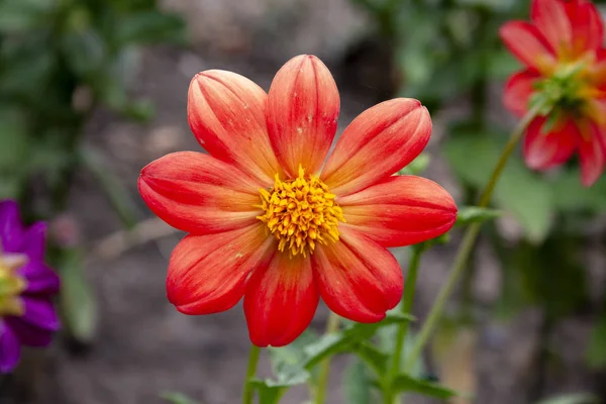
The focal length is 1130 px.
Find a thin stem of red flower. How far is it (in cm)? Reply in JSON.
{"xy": [467, 243], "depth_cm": 33.5}
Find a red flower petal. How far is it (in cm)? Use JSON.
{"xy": [199, 193], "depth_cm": 28.6}
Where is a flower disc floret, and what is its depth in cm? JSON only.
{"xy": [301, 213], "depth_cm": 29.3}
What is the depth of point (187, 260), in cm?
28.2
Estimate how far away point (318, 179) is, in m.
0.30
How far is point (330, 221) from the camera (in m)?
0.30
